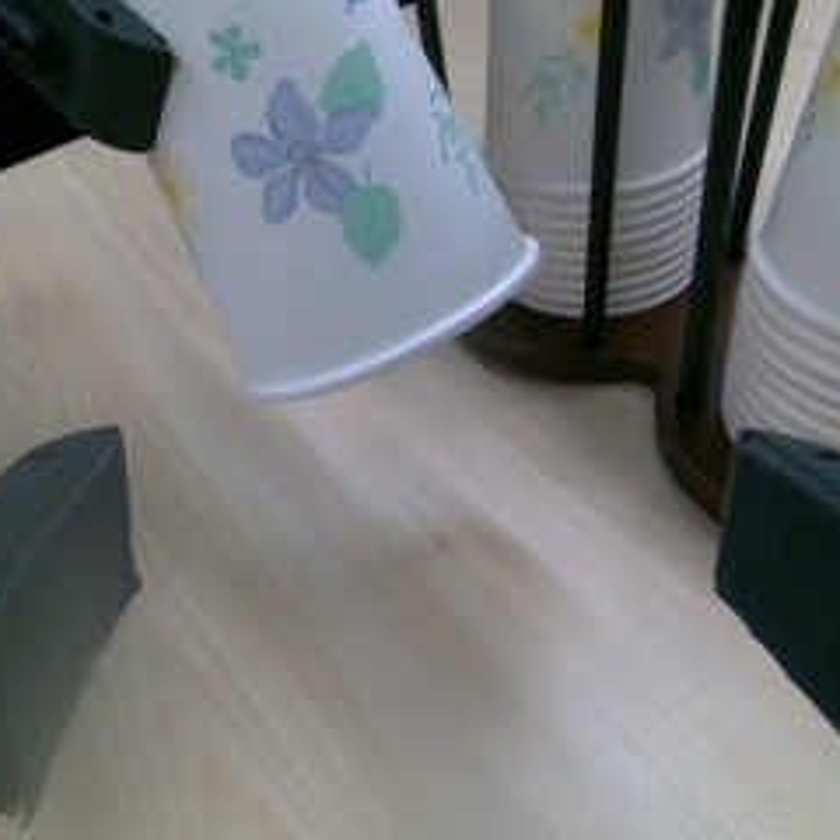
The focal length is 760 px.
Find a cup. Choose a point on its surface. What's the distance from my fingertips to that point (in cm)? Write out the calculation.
Where the fingertips would meet: at (415, 463), depth ≈ 11.2 cm
Cup: at (358, 250), depth ≈ 13.6 cm
Ahead = object depth − fingertip depth = 13.6 − 11.2 = 2.4 cm
Right of the fingertips ≈ -0.8 cm
Down from the fingertips ≈ -3.7 cm
Distance = √(ahead² + right² + down²) = √(2.4² + (-0.8)² + (-3.7)²) = 4.5 cm
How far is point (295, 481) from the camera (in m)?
0.235
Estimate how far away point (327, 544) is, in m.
0.216
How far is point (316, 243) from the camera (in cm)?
13.6
